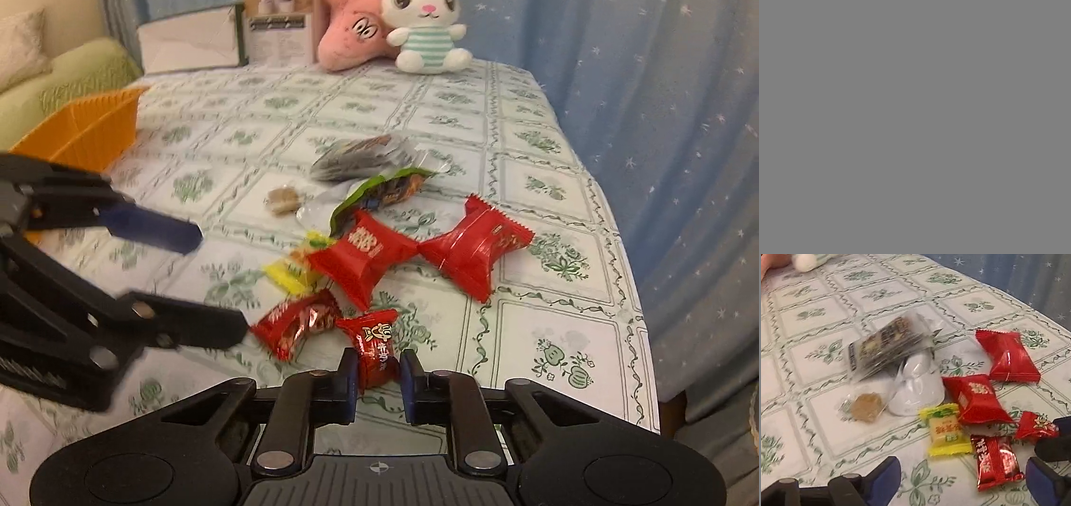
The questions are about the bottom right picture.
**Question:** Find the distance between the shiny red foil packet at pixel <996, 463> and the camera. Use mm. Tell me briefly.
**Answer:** About 191 mm from the camera.

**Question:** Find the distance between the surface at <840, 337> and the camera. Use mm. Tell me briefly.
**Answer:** About 324 mm from the camera.

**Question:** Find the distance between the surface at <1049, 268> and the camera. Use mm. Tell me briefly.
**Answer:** About 967 mm from the camera.

